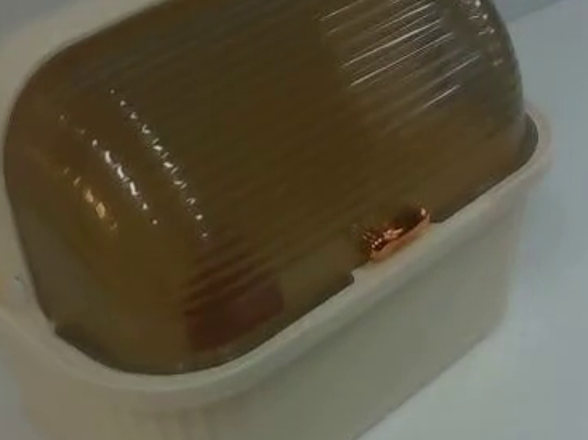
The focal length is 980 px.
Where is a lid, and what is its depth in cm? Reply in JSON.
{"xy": [253, 136], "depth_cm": 47.5}
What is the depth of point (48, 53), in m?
0.451
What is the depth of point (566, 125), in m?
0.836
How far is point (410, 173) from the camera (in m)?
0.521
